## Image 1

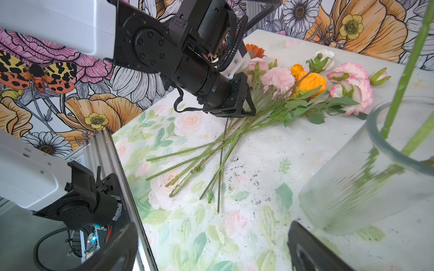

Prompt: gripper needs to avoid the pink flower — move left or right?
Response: Left

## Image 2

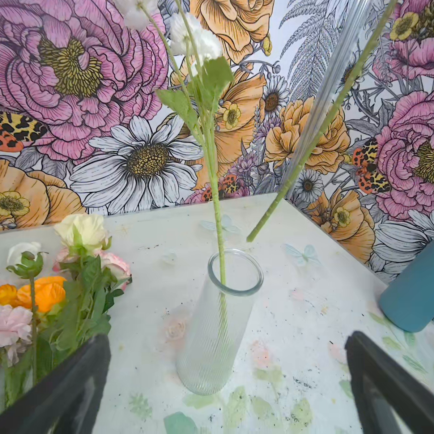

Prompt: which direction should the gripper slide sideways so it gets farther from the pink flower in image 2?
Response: Right

